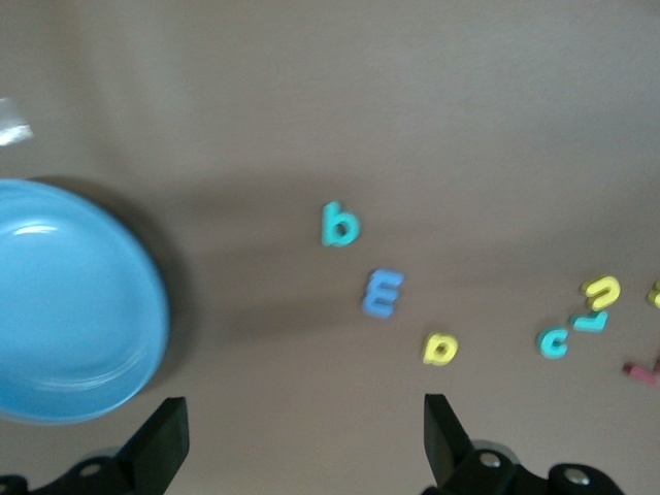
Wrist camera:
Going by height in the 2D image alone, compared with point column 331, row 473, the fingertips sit higher.
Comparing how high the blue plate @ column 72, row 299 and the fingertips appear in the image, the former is higher.
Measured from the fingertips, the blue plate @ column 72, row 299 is 254 millimetres away.
